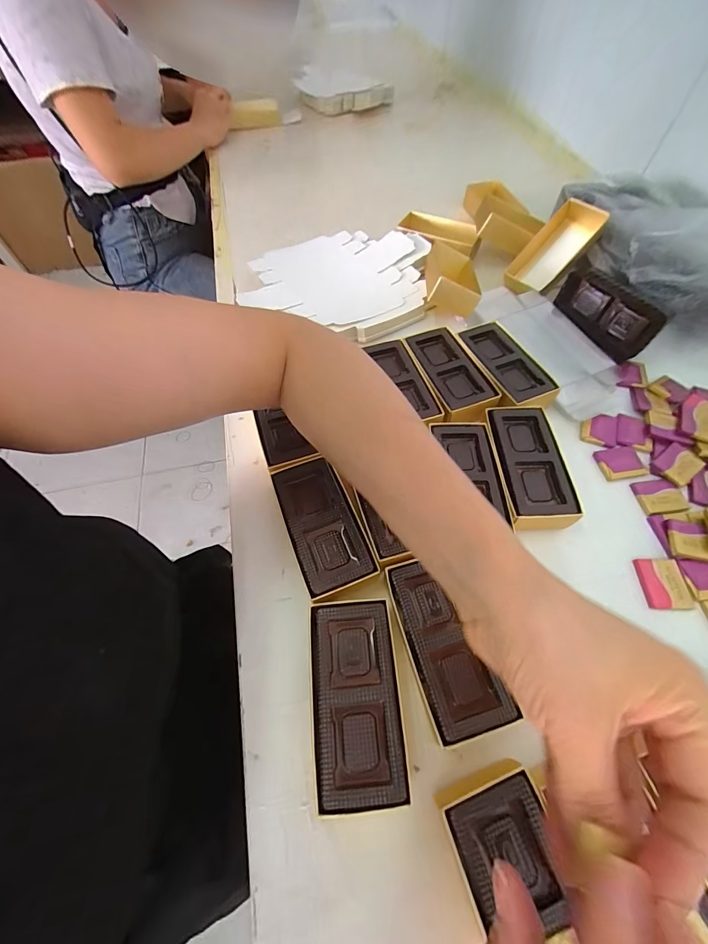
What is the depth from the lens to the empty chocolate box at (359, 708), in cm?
24.6
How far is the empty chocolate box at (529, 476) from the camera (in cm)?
33.2
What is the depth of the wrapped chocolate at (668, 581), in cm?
29.3
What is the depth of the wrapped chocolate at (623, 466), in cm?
35.3
